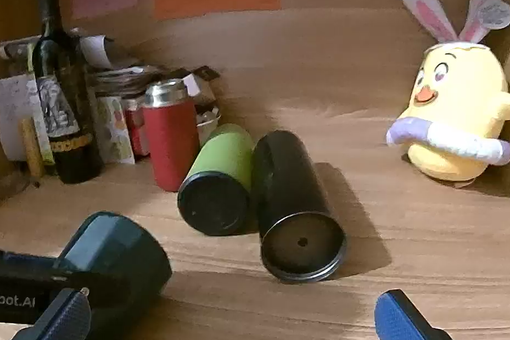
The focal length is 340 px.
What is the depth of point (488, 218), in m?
0.287
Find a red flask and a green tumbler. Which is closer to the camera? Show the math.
Red flask: at (168, 107), depth ≈ 35.3 cm
Green tumbler: at (214, 191), depth ≈ 29.3 cm
Comparison: 29.3 < 35.3
Closer to the camera: green tumbler
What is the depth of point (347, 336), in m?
0.196
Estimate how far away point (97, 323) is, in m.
0.177
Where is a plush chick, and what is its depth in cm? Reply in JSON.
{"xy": [461, 85], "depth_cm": 29.3}
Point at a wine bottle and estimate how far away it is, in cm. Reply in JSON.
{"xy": [59, 72], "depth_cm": 38.2}
